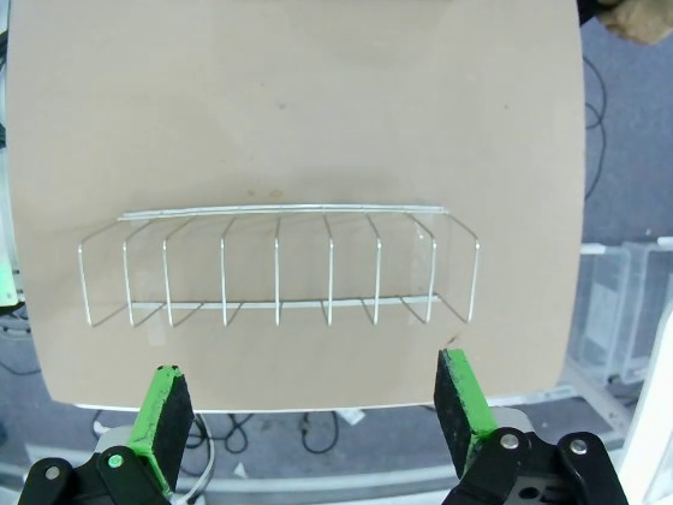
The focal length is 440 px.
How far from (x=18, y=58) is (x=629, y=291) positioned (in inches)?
65.83

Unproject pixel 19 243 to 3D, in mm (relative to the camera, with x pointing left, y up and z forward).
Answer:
(328, 13, 372)

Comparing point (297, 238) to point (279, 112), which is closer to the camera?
point (279, 112)

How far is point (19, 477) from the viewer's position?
54.95 inches

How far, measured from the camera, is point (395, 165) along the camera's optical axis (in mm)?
389

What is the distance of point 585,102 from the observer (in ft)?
4.09

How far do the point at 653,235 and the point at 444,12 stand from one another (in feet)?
4.95

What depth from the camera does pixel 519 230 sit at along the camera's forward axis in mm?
412

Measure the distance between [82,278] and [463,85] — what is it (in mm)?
398

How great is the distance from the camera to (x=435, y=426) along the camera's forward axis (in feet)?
4.93

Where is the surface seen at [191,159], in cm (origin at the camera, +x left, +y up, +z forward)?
(12.9, 8.5, 37.3)

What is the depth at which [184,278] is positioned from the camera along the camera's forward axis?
394 mm

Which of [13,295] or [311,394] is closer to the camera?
[311,394]

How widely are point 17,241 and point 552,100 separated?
0.56 m

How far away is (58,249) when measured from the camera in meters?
0.38

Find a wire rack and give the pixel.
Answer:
[278, 269]

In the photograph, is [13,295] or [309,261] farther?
[13,295]

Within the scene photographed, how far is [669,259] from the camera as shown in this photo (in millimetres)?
1374
